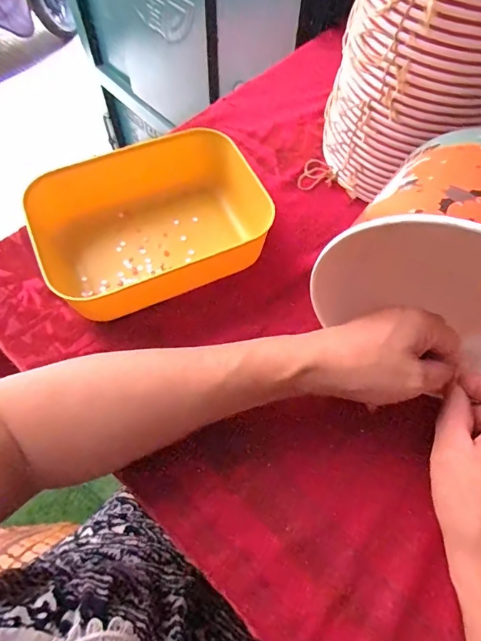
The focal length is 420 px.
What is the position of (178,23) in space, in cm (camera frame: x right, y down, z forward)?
(-11.4, -54.9, 77.4)

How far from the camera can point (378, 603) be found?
0.271 metres

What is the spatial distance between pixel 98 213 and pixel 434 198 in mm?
302

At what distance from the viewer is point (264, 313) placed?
0.460m

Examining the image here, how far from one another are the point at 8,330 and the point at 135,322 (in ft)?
0.348

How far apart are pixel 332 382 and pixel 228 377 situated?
66 millimetres

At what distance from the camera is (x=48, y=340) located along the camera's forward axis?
0.354m

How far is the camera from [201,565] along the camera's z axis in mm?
282

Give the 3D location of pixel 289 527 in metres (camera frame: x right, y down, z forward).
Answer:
(0.034, 0.144, 0.290)

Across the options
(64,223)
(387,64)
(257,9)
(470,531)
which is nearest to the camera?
(470,531)

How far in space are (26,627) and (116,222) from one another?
322mm

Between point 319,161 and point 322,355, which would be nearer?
point 322,355

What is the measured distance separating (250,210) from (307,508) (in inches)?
9.68

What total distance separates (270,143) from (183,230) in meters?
0.156

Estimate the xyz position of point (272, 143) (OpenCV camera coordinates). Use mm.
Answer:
(36, -200, 471)

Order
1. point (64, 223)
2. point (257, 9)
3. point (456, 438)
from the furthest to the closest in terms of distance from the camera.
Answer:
1. point (257, 9)
2. point (64, 223)
3. point (456, 438)

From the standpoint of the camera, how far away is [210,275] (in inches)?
14.21

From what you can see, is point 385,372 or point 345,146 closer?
point 385,372

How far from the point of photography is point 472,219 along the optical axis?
0.223m

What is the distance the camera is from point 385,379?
0.266 metres

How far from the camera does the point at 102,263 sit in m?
0.386

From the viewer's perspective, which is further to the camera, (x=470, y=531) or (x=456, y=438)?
(x=456, y=438)

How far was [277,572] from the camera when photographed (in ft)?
0.913
